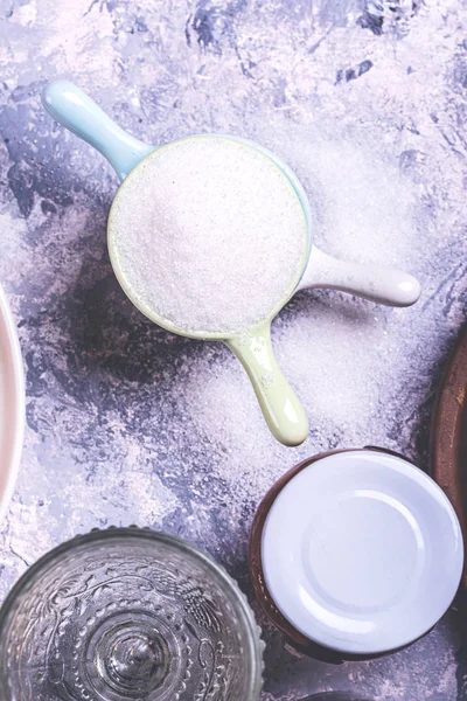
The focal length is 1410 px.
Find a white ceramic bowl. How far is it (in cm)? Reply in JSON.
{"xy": [362, 553], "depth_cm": 55.1}
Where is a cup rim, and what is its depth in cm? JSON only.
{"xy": [168, 323], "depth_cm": 56.1}
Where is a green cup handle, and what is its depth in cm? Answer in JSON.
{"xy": [271, 386], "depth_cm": 56.4}
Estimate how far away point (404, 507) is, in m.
0.556
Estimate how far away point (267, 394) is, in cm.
56.4
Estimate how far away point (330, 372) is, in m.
0.600
